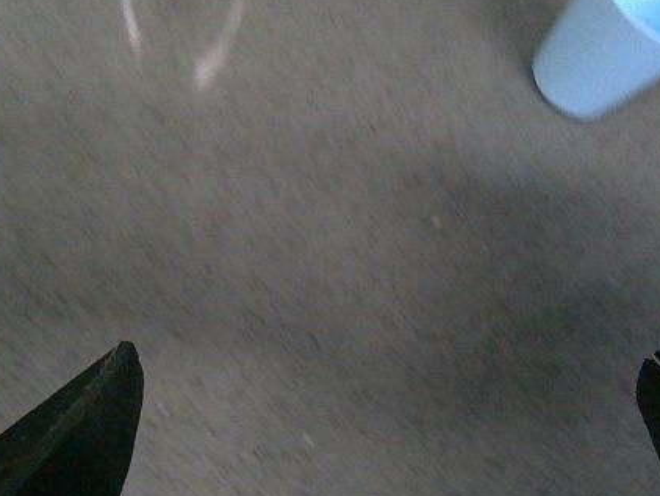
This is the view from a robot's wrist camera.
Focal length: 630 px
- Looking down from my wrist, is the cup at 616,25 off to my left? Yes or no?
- no
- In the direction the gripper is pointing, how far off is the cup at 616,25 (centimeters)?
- 26.0 cm more.
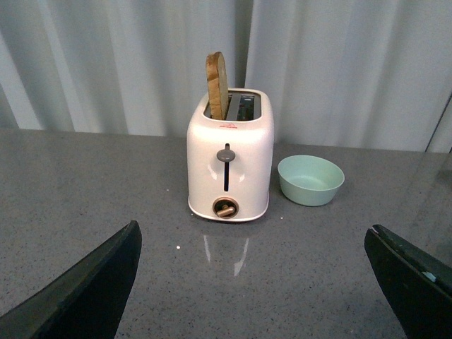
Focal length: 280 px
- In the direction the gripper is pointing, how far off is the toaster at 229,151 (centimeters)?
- 24.9 cm more.
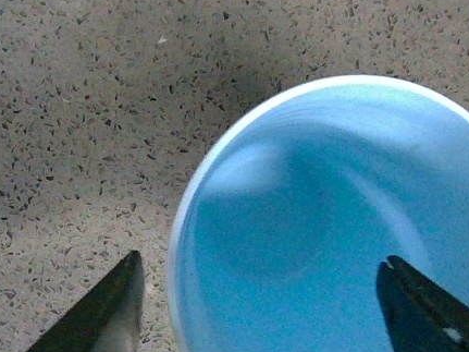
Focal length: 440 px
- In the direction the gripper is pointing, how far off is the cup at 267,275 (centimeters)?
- 4.7 cm more.
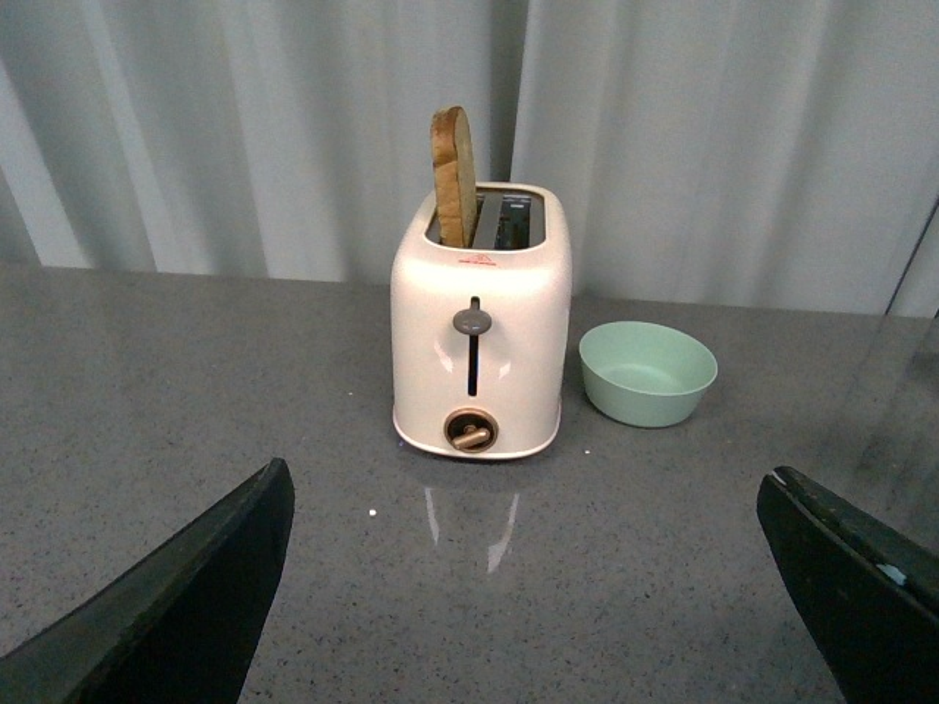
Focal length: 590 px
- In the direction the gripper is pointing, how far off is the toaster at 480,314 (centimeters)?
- 24.9 cm more.
